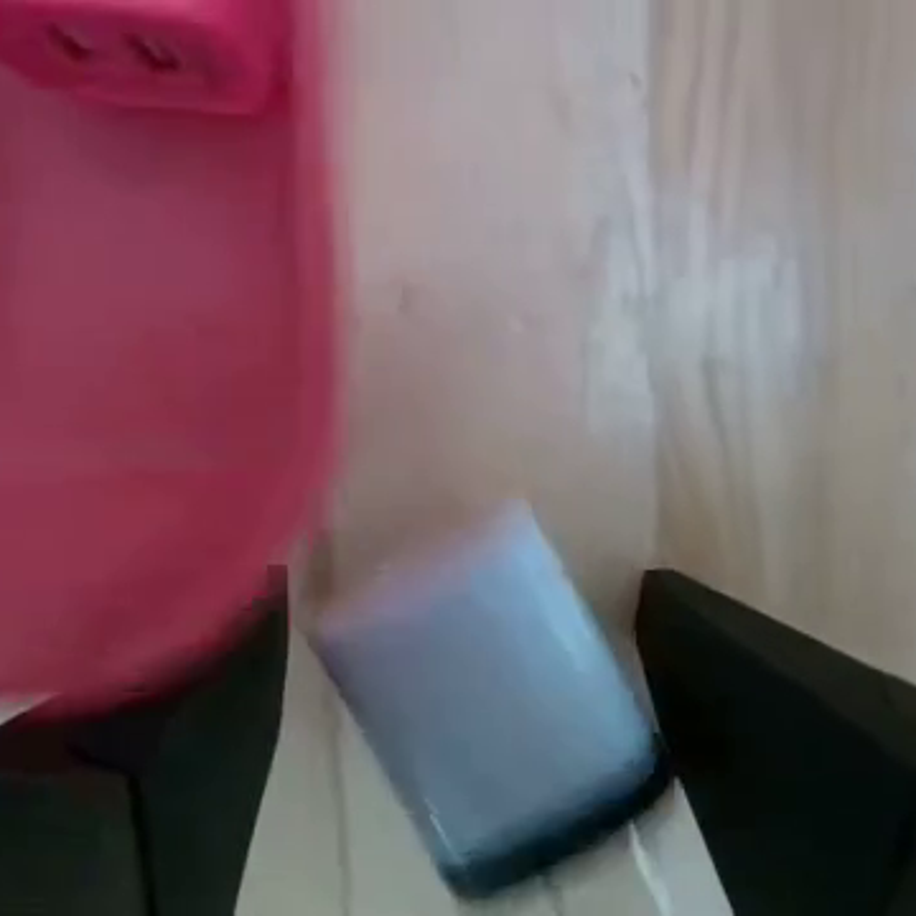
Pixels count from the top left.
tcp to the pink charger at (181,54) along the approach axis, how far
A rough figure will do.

1 centimetre

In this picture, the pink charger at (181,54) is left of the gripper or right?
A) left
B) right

A

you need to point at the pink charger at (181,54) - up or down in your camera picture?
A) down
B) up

B

